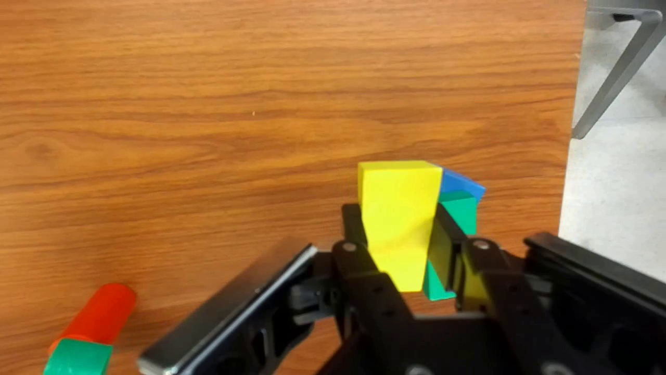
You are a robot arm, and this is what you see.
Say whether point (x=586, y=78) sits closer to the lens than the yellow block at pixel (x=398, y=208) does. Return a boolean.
False
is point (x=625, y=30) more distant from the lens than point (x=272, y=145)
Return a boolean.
True
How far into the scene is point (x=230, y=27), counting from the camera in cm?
24.7
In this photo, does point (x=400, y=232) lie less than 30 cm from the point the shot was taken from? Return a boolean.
True
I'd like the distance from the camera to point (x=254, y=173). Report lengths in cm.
27.6
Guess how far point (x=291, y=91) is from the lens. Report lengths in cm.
26.3
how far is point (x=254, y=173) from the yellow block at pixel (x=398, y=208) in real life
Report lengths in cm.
14.6
